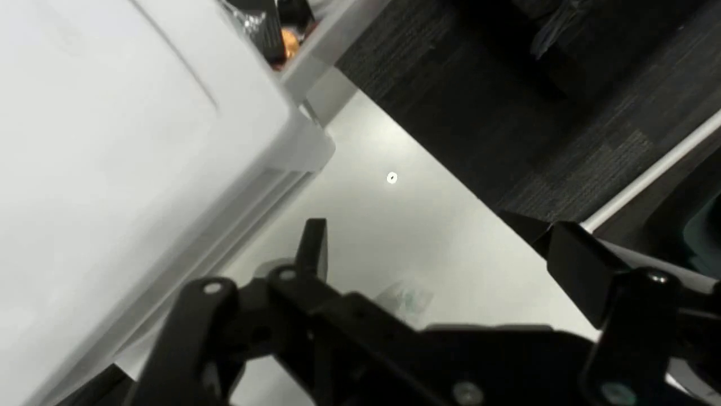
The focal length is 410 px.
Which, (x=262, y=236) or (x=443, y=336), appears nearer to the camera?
(x=443, y=336)

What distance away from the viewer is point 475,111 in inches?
43.02

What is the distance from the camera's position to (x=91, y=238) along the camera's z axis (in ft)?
0.53

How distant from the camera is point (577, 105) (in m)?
1.09

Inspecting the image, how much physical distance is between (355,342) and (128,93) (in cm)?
13.1

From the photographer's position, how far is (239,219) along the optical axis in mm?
210

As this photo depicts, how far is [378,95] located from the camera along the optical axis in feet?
3.59

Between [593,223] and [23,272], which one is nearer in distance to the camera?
[23,272]

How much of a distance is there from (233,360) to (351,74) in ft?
3.46

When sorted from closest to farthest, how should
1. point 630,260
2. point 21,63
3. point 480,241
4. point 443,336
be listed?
point 443,336 → point 21,63 → point 480,241 → point 630,260

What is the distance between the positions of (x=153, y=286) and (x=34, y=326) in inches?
1.78

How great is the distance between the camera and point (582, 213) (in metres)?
1.11

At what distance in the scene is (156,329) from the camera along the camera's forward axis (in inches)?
12.21

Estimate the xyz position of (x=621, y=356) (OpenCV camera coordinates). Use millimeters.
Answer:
(48, 28, 77)

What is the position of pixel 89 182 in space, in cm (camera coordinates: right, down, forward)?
(-10.4, -0.9, 15.8)

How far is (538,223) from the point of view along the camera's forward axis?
34.18 inches

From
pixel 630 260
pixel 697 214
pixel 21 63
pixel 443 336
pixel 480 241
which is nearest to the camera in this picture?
pixel 443 336

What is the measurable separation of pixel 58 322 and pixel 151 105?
0.309ft

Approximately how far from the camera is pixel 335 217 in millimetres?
325

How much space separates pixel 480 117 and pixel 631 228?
0.51 m

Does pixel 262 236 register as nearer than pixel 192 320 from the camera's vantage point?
No

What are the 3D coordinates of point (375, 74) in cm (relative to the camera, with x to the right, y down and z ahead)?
(3.7, -34.4, 109.0)
